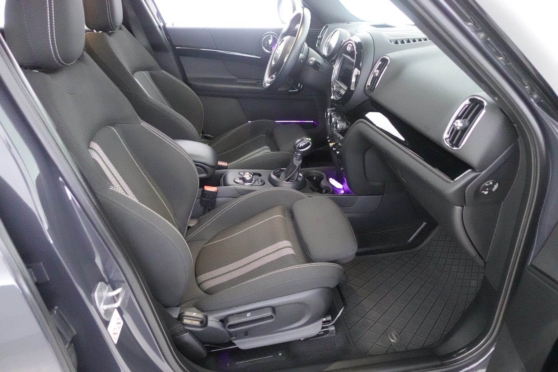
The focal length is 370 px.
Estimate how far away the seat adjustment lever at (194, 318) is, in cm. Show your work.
Opposite edges: (178, 315), (207, 319)
Real size ≈ 8.0 cm
Size in the image = √((207 − 178)² + (319 − 315)²) = 29 px
Distance = focal length × real size / size in the image = 370 × 8.0 / 29 = 102.1 cm
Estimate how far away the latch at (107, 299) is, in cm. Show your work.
Opposite edges: (121, 287), (107, 321)
Real size ≈ 6.5 cm
Size in the image = √((121 − 107)² + (321 − 287)²) = 37 px
Distance = focal length × real size / size in the image = 370 × 6.5 / 37 = 65.0 cm
